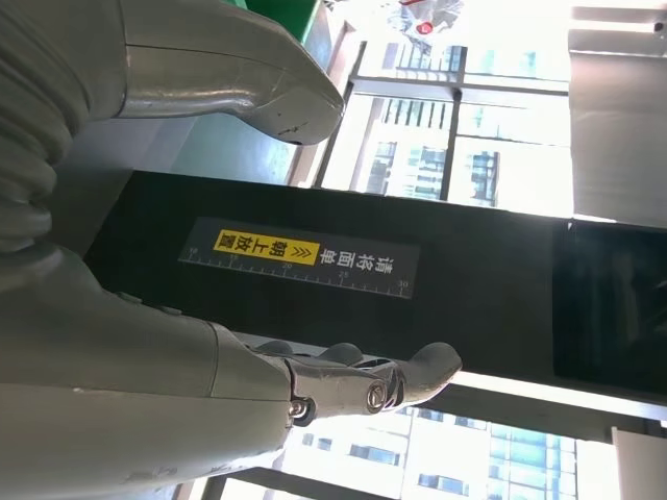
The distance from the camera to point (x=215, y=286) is 33.1 cm.
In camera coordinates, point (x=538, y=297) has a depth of 30.2 cm.
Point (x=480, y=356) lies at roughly 28.6 cm from the camera.
